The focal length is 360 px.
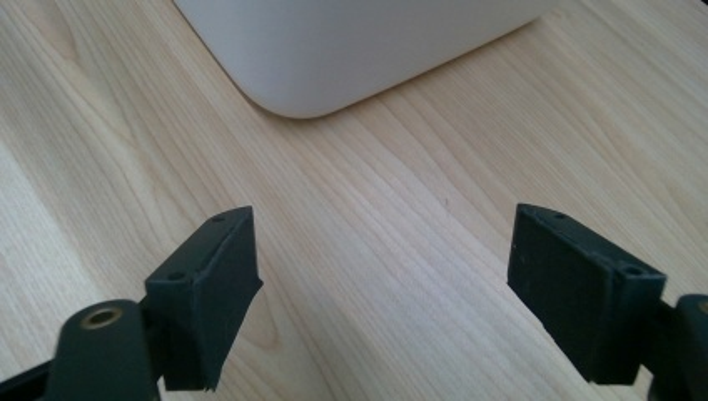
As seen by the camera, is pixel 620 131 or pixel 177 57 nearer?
pixel 177 57

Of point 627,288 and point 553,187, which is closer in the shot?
point 627,288

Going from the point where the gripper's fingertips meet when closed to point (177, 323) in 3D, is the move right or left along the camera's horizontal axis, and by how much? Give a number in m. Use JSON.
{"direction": "left", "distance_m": 0.040}

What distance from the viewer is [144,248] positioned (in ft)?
0.457

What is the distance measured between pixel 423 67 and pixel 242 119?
0.334ft

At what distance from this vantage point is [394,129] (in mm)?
191

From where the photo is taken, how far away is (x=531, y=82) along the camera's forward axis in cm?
23.2

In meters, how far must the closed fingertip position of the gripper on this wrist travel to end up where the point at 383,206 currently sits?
0.059

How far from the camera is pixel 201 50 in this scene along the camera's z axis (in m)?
0.183

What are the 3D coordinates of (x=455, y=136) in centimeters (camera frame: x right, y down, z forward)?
(5.6, -3.5, 19.8)

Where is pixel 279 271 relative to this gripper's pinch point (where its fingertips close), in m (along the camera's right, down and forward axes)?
(-0.039, 0.022, 0.035)

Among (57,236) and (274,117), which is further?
(274,117)

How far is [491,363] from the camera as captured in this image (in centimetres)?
15.1

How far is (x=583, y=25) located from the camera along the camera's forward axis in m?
0.275

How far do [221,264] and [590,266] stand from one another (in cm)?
7.3

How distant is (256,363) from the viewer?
13.2 centimetres

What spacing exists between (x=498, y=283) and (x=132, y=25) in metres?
0.217

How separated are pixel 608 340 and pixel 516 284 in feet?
0.094

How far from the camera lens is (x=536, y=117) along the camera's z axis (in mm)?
220

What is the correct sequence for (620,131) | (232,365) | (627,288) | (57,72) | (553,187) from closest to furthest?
(627,288) < (232,365) < (57,72) < (553,187) < (620,131)

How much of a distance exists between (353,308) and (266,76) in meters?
0.105

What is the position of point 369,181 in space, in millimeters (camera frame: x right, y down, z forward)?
(8, -9, 174)

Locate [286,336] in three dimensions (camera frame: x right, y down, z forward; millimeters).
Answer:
(-26, 52, 138)

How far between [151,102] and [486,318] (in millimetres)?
179

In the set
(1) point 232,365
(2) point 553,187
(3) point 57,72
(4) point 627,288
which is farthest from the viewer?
(2) point 553,187

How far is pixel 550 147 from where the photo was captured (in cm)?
21.2

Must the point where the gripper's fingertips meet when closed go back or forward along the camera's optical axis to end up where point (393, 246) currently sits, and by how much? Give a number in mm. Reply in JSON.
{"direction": "forward", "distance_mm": 51}
